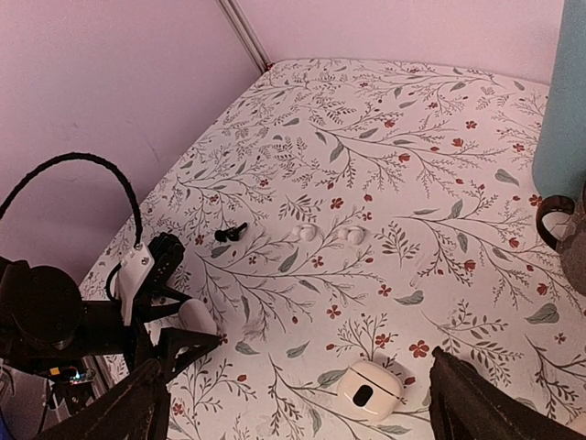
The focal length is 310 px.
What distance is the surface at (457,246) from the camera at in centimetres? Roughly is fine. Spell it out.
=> Twenty-eight centimetres
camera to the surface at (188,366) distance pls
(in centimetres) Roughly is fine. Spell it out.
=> Thirty centimetres
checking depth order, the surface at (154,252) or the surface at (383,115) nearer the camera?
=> The surface at (154,252)
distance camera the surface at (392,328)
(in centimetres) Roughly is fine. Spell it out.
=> Twenty-seven centimetres
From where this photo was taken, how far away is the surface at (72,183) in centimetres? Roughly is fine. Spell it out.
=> Fifty-three centimetres
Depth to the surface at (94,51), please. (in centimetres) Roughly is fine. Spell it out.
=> Forty-seven centimetres
